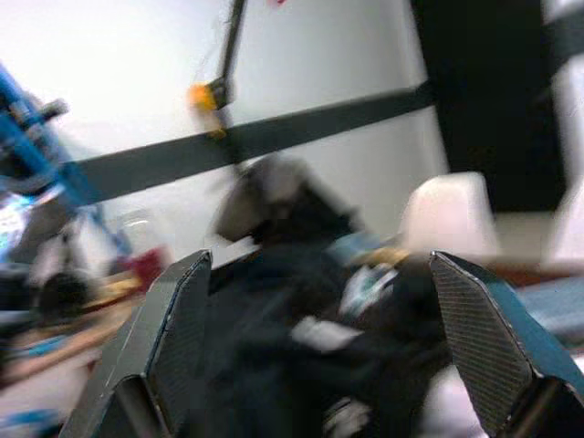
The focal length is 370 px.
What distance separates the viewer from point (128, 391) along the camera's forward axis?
0.065 m

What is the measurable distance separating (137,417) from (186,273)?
3.4 centimetres

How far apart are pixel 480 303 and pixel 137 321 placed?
7.7 centimetres

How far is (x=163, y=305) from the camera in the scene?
3.20 inches

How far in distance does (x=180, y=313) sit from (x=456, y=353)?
72 mm

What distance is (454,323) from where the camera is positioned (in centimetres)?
9.8

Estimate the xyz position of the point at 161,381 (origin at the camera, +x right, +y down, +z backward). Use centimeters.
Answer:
(-2.5, 3.3, -7.2)

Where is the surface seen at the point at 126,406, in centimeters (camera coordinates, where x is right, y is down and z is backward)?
(-2.9, 3.4, -6.5)

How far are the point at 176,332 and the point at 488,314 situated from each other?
68 millimetres

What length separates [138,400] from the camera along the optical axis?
66 mm

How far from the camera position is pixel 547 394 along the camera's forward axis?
65 millimetres

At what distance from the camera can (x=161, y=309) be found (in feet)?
0.263

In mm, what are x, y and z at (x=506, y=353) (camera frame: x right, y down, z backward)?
(43, 28, -74)

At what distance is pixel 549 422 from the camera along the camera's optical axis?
0.215ft

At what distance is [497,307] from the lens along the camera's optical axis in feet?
0.260

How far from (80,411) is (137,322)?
0.018 meters

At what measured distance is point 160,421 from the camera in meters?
0.072
